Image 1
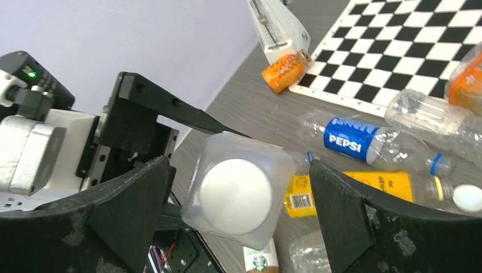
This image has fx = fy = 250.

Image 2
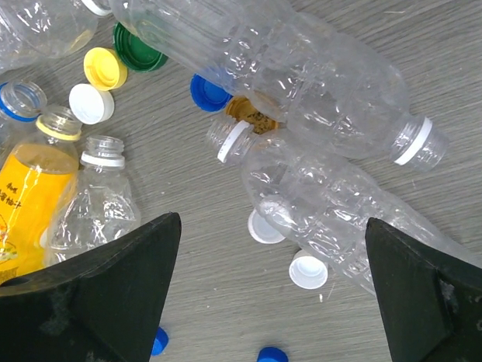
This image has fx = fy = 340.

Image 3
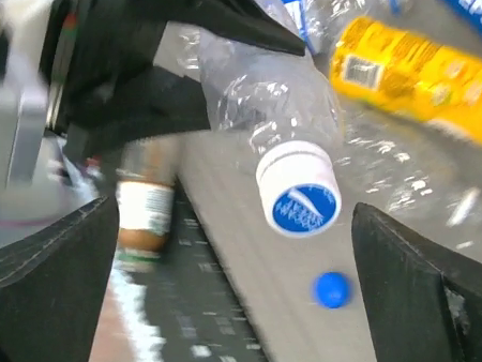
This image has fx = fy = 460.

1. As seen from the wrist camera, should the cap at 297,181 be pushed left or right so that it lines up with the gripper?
Left.
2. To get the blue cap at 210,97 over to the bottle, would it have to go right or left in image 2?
Left.
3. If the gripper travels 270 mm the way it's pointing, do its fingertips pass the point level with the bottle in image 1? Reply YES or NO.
YES.
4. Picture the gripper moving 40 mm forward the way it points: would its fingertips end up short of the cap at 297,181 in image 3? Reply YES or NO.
NO.
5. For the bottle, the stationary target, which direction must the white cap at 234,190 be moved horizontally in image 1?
Right.
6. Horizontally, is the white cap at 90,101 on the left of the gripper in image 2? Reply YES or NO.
YES.
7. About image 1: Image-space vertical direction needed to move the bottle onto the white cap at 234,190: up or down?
Down.
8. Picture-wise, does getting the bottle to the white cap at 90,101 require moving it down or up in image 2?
Up.
